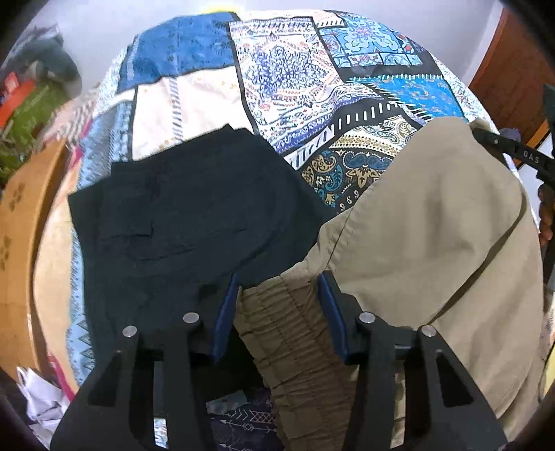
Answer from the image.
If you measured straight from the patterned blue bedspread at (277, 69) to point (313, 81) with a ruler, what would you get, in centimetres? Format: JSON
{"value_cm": 5.9}
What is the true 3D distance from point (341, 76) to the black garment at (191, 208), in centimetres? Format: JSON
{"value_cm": 31.4}
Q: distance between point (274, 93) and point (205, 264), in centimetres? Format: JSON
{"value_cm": 24.5}
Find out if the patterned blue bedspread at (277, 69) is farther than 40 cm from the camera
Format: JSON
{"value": false}
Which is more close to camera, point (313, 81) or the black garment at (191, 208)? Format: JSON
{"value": "black garment at (191, 208)"}
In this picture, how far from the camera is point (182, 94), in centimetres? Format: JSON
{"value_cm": 23.7}
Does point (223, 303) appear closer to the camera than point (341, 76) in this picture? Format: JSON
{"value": true}
